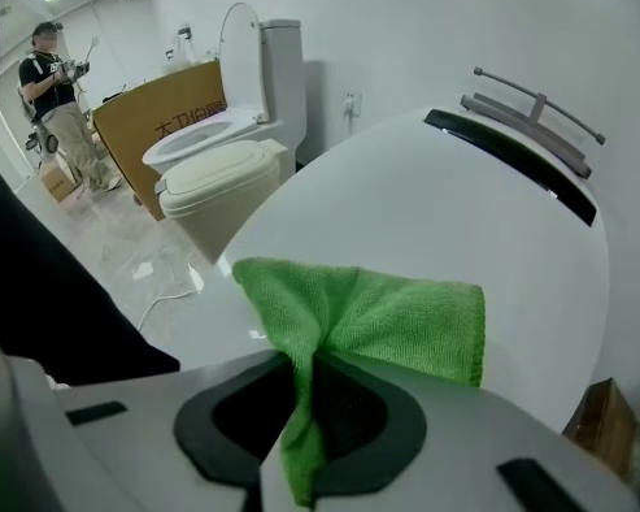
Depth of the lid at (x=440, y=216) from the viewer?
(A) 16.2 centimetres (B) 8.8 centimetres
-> A
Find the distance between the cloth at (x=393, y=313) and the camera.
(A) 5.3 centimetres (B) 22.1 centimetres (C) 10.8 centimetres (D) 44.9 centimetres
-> C
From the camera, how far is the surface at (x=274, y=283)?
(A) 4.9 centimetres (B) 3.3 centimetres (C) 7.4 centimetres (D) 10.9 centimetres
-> D
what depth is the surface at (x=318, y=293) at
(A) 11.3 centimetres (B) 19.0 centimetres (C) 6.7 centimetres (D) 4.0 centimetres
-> A
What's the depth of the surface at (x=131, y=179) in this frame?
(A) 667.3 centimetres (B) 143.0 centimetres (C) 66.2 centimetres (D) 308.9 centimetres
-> C
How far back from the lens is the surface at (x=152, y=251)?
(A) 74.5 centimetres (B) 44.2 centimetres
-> A
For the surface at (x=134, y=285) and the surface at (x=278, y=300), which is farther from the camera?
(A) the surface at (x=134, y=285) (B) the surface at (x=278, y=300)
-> A
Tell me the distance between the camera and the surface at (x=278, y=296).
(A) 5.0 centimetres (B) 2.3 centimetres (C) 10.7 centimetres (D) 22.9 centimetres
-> C
